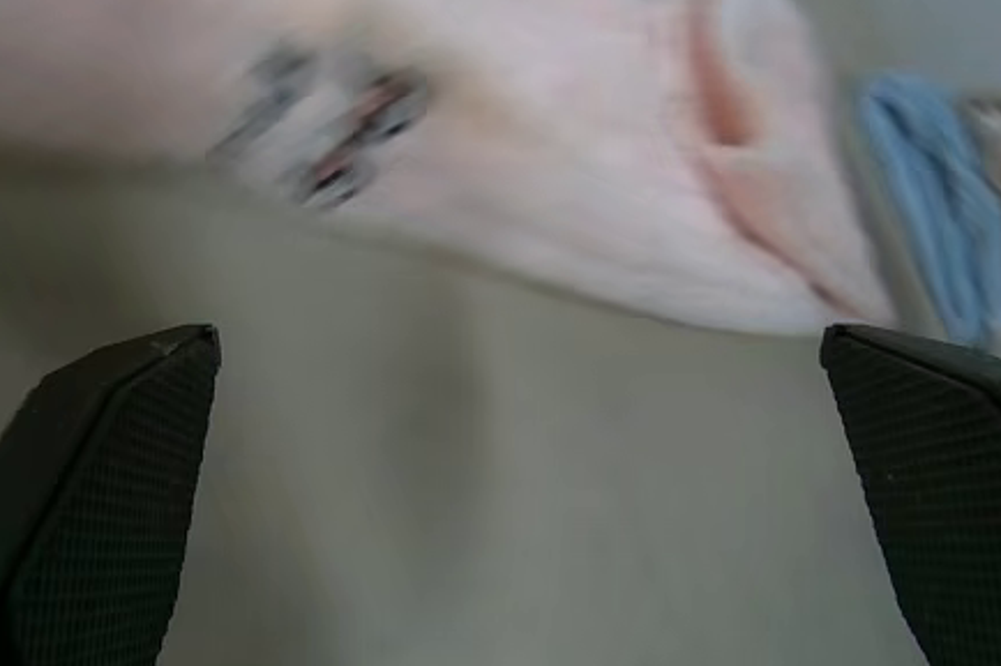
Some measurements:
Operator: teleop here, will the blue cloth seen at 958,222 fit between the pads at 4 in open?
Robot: Yes
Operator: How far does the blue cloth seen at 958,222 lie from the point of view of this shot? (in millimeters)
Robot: 499 mm
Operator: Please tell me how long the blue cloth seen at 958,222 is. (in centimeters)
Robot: 15.8 cm
